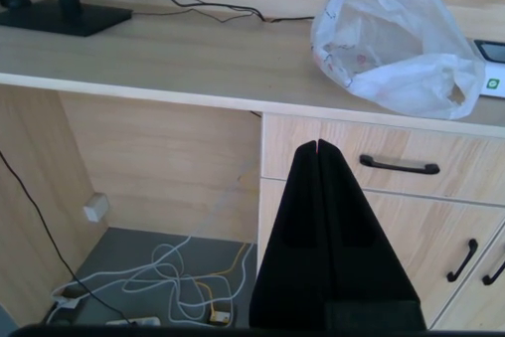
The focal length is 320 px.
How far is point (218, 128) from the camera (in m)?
1.134
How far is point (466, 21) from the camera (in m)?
0.847
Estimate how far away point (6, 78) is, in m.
0.465
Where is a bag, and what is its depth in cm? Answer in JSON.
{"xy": [394, 44], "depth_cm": 66.7}
